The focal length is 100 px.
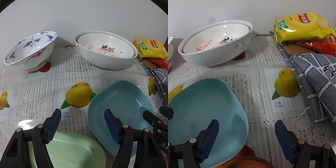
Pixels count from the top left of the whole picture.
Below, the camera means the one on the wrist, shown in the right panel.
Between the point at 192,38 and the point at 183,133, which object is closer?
the point at 183,133

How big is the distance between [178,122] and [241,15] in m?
0.344

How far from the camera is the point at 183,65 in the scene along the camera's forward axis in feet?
0.796

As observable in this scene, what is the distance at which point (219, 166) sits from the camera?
9.9 centimetres

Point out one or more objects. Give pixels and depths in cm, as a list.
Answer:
- blue plate (203, 115): 14.5 cm

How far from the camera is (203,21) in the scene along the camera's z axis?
258mm

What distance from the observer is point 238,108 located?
130mm

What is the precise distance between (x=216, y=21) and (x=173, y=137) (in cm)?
34.6

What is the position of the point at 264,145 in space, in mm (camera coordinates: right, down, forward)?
(20, 88, 121)

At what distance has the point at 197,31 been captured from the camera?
0.246 meters

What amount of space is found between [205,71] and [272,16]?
0.945ft

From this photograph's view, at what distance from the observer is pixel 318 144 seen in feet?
0.364

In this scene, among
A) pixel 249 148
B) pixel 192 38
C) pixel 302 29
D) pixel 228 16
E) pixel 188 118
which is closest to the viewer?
pixel 249 148

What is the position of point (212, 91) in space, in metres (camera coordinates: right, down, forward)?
(-0.069, 0.012, 0.161)

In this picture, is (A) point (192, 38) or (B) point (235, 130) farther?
(A) point (192, 38)

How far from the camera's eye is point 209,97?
159 mm

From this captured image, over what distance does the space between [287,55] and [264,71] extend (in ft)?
0.281

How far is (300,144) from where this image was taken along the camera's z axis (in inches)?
2.51
